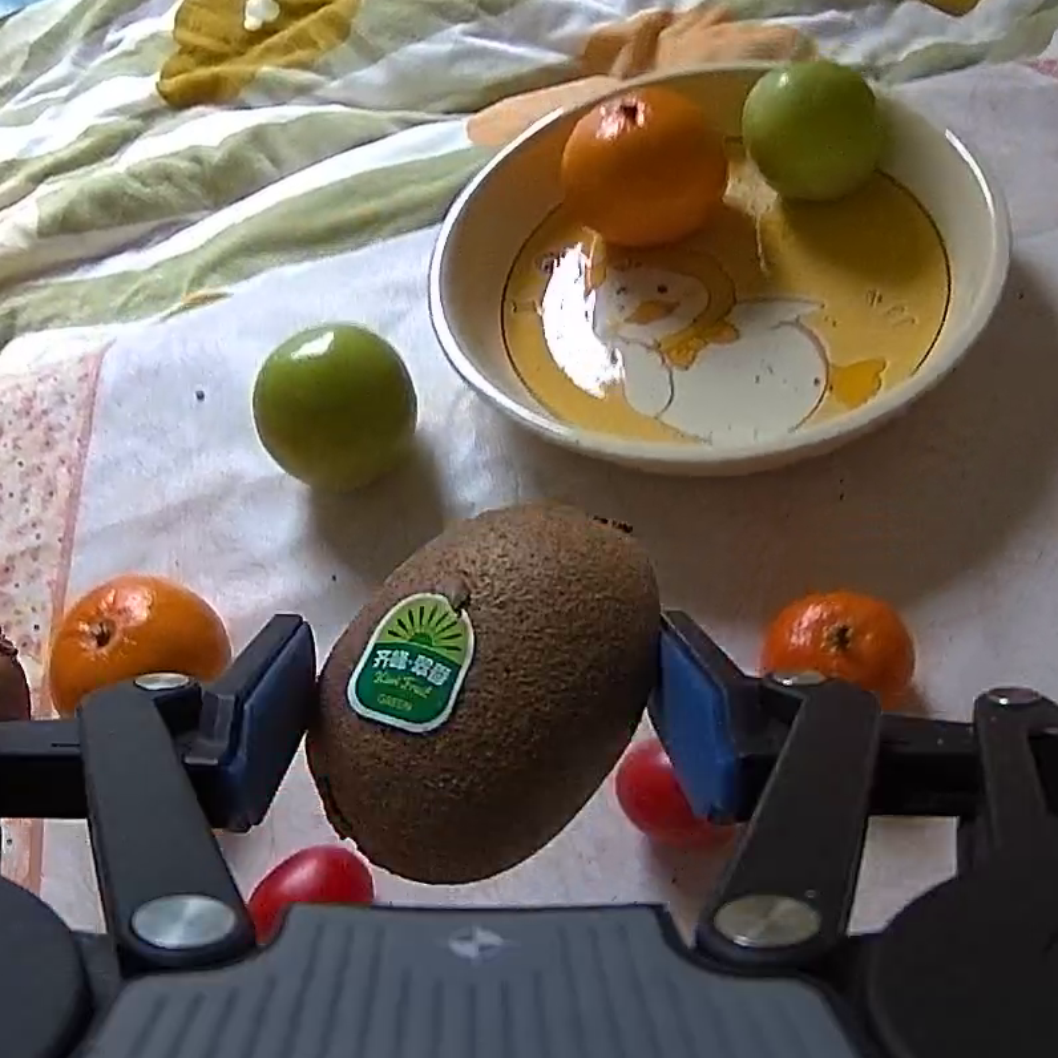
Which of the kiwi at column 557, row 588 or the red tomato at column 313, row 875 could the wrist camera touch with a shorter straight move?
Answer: The kiwi.
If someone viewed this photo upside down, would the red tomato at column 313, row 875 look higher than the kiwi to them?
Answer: Yes.
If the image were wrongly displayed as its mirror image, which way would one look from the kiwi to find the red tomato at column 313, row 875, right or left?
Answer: Right.
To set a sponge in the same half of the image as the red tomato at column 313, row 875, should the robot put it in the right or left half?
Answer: Left.
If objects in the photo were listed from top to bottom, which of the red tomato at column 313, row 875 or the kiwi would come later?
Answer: The red tomato.
